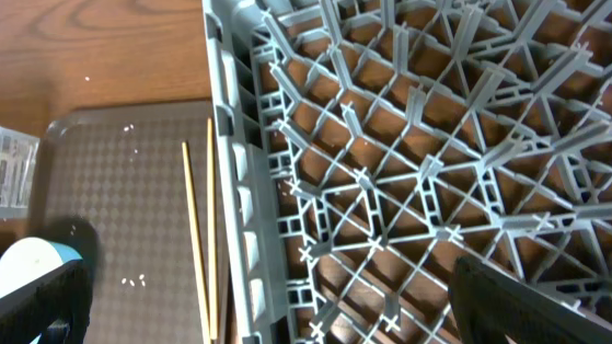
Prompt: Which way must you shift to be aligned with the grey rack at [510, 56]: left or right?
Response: right

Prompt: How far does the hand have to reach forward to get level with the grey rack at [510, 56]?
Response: 0.257 m

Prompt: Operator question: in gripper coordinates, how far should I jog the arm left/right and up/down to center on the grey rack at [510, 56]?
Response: right 0.213 m, up 0.023 m

